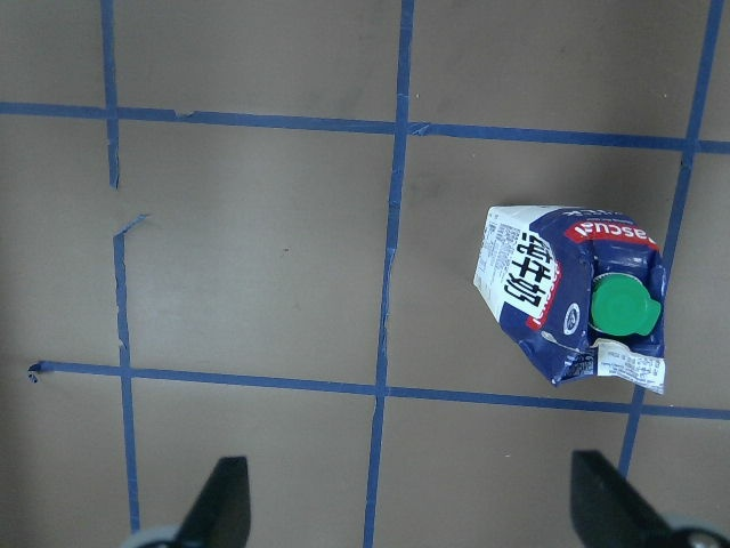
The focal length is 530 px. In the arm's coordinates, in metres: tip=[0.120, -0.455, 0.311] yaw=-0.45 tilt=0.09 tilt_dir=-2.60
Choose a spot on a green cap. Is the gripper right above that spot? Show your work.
Green cap: at (624, 311)
Going straight down, the gripper lands at: (399, 274)
Gap right in the image ~ 0.114 m
Gap up in the image ~ 0.015 m (as if seen from straight overhead; perspective puts the point's pixel below the landing spot)
Image right, in the arm's axes = (cos(yaw), sin(yaw)) = (cos(-0.45), sin(-0.45)) = (0.900, -0.435)
Image up, in the arm's axes = (-sin(yaw), cos(yaw)) = (0.435, 0.900)
Move = gap right * image right + gap up * image up = 0.114 * (0.900, -0.435) + 0.015 * (0.435, 0.900) = (0.109, -0.036) m
Goal = tip + move = (0.120, -0.455) + (0.109, -0.036) = (0.229, -0.491) m
Distance to move = sqrt(0.109**2 + (-0.036)**2) = 0.115 m
Lined up (within 0.02 m)? 0.115 >= 0.02, so no
